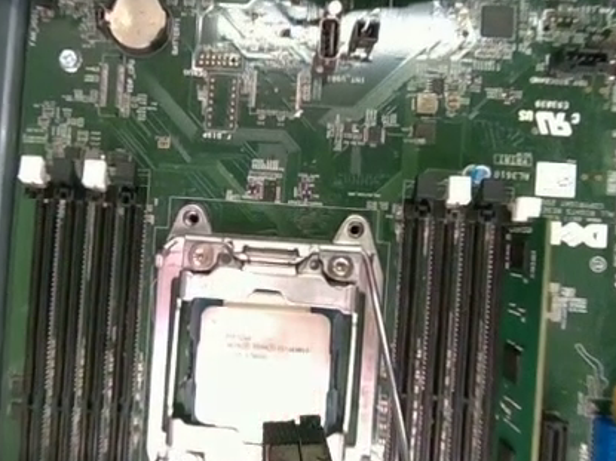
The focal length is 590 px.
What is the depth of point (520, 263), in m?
0.18
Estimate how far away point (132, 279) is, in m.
0.20
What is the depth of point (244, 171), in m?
0.20
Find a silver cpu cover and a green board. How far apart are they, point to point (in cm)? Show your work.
Silver cpu cover: at (261, 325), depth ≈ 19.2 cm
Green board: at (517, 76), depth ≈ 20.0 cm
Difference across the image ≈ 12.0 cm
Depth difference = 20.0 − 19.2 = 0.8 cm
Straight-line distance = √(difference across the image² + depth difference²) = √(12.0² + 0.8²) = 12.0 cm
